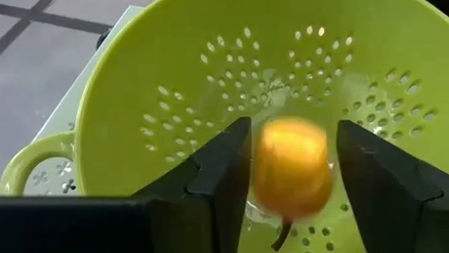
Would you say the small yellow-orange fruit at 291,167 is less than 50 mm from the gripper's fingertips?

yes

